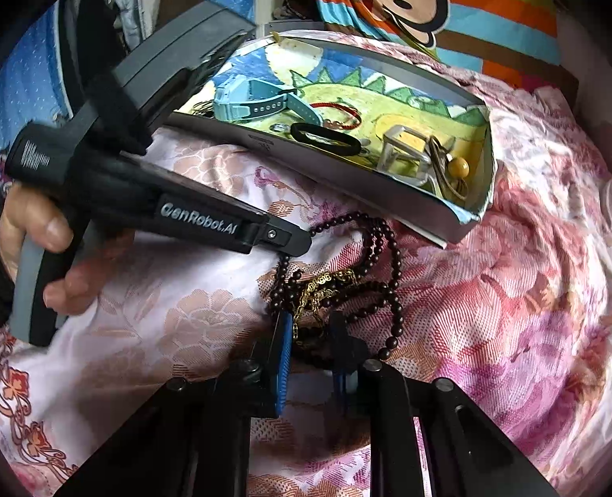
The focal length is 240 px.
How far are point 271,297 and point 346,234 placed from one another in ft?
0.22

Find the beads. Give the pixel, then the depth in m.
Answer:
(379, 244), 0.156 m

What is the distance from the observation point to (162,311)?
0.12m

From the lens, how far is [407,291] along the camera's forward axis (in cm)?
11.3

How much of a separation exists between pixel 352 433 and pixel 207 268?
0.12 m

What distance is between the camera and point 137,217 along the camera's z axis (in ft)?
0.20

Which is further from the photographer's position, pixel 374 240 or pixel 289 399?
pixel 374 240

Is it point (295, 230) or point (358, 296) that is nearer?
point (358, 296)

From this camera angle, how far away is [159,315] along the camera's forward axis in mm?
116

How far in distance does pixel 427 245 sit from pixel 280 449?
0.483ft

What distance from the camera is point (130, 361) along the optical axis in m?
0.09

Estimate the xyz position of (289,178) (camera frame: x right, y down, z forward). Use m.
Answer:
(-0.012, -0.052, 0.175)

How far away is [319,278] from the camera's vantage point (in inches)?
5.64

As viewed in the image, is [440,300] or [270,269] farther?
[270,269]

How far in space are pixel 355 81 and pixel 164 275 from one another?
1.003 feet

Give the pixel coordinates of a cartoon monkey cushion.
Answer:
(422,16)

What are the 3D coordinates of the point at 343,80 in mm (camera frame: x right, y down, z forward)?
(48, -219, 255)

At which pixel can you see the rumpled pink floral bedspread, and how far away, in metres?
(501,287), 0.102 metres

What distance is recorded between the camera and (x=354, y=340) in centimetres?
8.9

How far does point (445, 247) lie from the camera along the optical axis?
6.11 inches

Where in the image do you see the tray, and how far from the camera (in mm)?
[344,169], 150 mm
